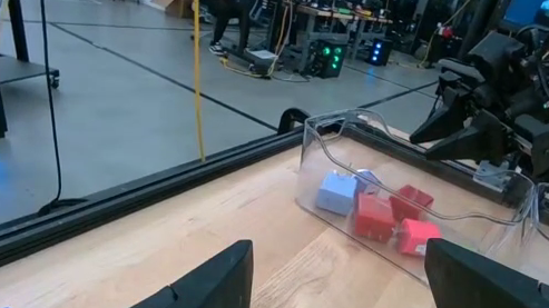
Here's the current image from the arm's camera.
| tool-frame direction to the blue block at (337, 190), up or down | down |
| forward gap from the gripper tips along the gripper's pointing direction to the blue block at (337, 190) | 29.5 centimeters |
